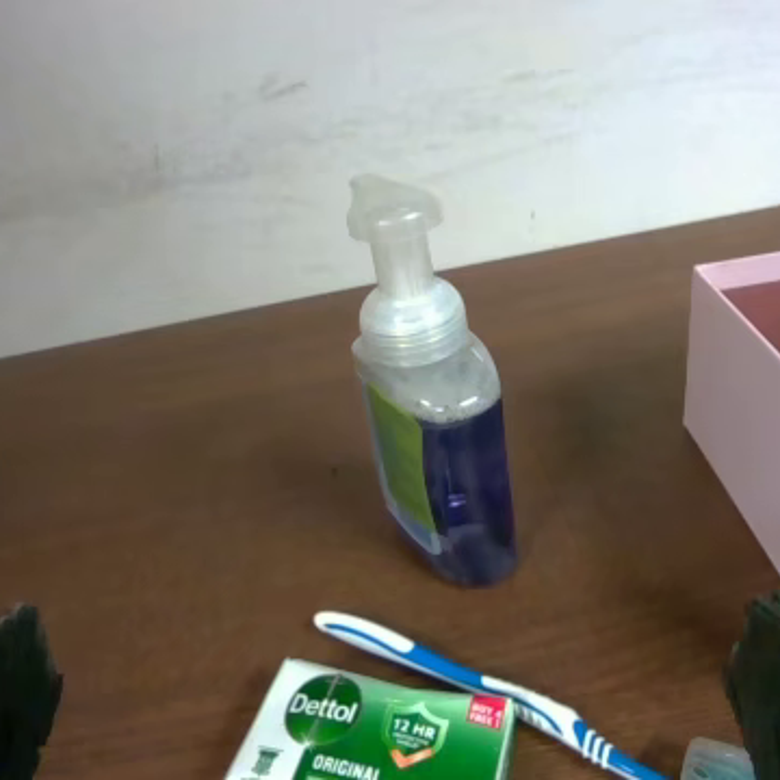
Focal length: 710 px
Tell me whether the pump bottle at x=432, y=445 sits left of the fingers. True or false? false
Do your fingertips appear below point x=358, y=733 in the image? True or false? false
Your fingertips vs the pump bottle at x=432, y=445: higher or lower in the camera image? lower
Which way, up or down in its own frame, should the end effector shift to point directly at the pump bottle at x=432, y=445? down
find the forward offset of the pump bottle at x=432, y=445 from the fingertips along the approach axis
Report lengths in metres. approx. 0.165 m
